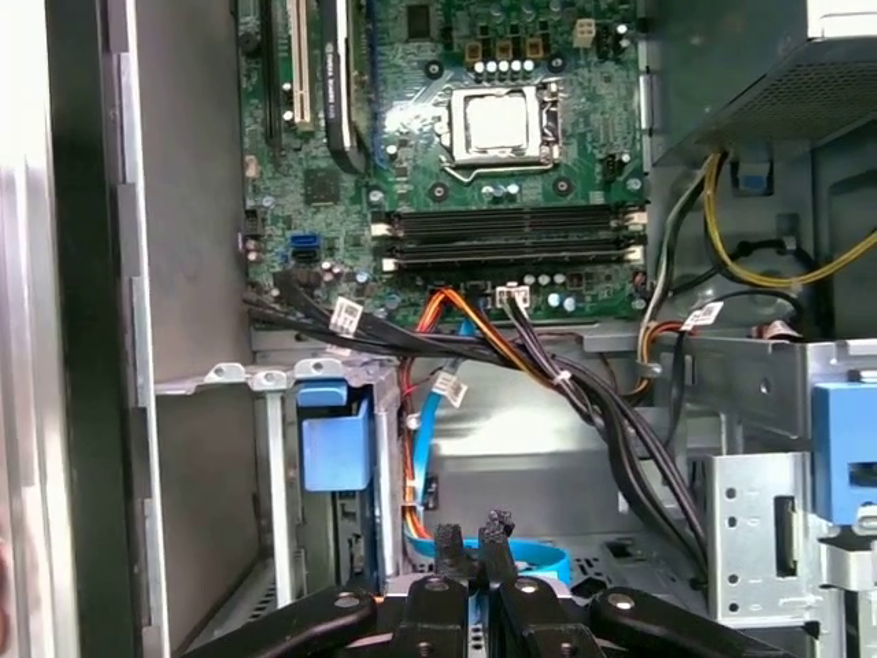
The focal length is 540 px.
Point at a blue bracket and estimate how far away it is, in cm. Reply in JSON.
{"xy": [844, 405], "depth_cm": 17.5}
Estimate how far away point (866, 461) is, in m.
0.17
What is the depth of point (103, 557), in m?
0.18
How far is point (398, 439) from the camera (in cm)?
25.7
